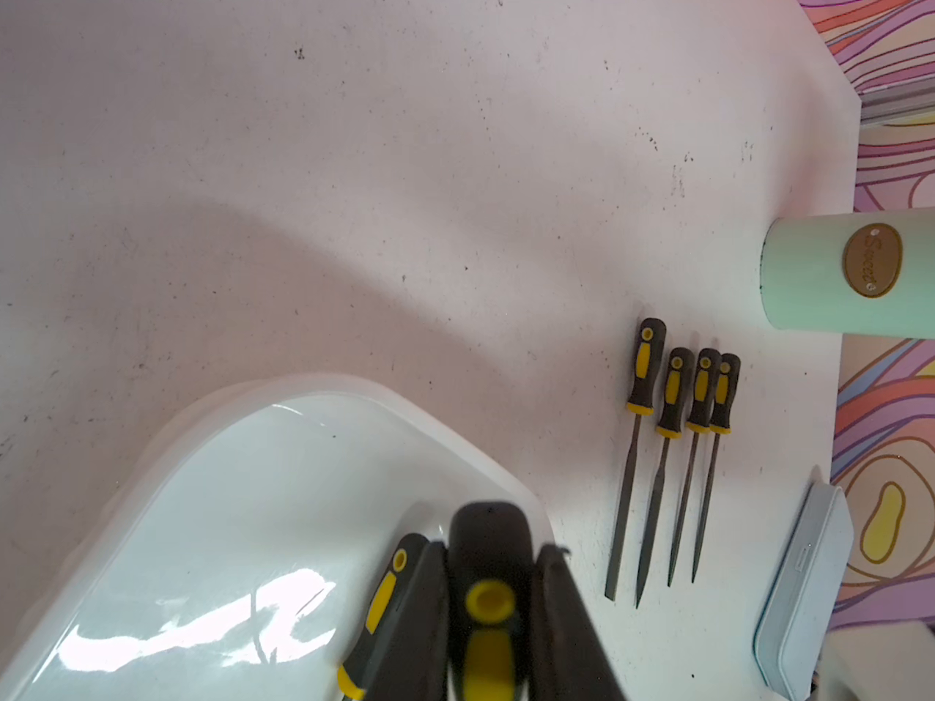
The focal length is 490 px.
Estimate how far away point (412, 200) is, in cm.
23.0
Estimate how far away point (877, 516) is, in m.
0.612
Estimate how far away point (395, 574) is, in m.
0.208
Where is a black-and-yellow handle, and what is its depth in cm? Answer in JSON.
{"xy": [653, 327], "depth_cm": 33.2}
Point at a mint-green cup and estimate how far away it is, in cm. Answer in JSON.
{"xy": [892, 272], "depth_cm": 39.0}
